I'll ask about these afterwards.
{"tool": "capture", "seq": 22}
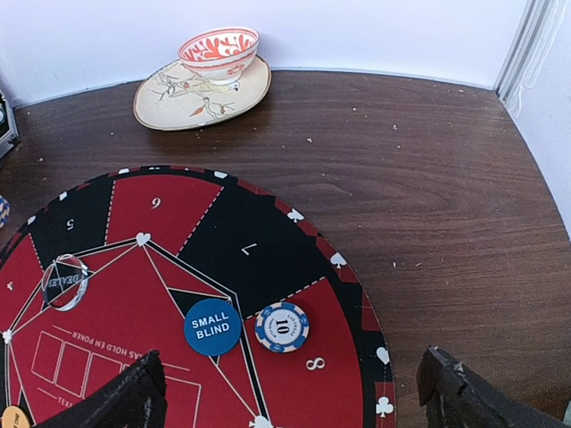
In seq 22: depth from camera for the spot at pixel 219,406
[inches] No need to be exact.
8
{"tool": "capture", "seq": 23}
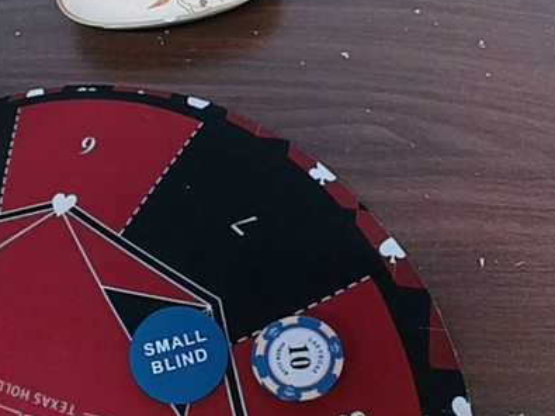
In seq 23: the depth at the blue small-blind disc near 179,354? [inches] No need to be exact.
9
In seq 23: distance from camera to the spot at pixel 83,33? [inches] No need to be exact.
14
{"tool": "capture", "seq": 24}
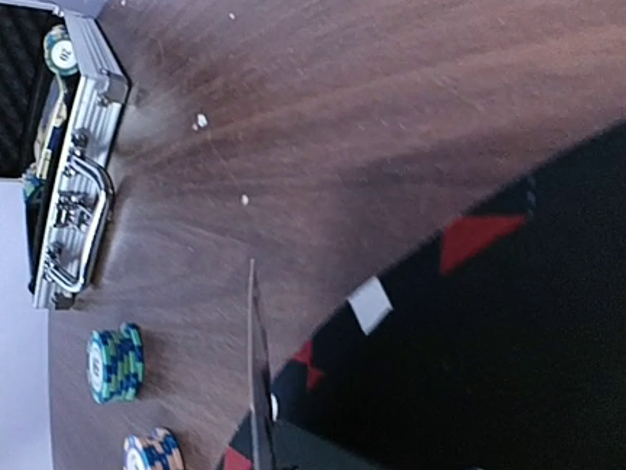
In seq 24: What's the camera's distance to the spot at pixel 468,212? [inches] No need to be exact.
4
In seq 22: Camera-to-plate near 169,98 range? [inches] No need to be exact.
15
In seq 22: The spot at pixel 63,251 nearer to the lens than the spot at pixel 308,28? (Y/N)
Y.
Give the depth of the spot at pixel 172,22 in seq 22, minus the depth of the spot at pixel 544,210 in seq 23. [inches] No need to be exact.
5
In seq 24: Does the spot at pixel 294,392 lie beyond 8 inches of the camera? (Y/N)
N.
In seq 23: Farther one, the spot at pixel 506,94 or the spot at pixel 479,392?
spot at pixel 506,94
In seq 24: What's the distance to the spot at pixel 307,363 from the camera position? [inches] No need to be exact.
5
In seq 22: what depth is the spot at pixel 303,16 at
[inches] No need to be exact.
15
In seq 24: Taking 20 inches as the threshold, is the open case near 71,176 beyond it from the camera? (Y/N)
N.
